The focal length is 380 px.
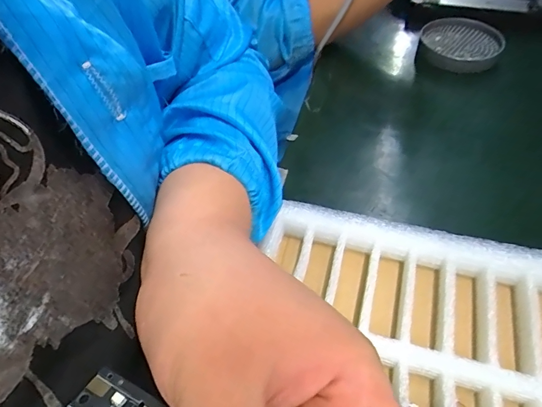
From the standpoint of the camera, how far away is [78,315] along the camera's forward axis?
178mm

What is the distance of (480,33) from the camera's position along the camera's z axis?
63.3cm

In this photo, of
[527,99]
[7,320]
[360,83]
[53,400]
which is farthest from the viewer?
[360,83]

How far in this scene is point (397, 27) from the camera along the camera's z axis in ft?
2.137

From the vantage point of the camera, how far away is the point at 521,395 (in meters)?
0.217

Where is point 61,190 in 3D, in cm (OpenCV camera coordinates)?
(-8.4, -0.5, 15.5)

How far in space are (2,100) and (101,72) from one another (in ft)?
0.118

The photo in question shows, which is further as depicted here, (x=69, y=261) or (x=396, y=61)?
(x=396, y=61)

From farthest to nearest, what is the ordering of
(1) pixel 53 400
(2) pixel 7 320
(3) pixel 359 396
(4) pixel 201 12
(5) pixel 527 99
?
(5) pixel 527 99
(4) pixel 201 12
(1) pixel 53 400
(2) pixel 7 320
(3) pixel 359 396

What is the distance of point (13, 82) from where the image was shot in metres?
0.143

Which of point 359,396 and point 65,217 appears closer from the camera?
point 359,396

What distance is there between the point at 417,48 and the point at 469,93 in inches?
4.19

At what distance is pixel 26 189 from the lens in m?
0.149

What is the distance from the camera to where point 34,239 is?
157mm

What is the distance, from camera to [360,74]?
0.636 m

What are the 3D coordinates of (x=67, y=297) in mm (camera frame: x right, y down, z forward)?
(-91, 42, 173)

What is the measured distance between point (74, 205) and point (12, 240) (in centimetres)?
2.6

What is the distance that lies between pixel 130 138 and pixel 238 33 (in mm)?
173

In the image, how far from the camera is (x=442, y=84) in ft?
1.930

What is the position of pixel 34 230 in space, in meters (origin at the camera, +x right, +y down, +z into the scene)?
(-0.096, 0.011, 0.156)

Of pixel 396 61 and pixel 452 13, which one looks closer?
pixel 396 61

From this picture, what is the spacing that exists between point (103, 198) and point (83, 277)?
0.120 ft

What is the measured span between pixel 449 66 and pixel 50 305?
0.601 m
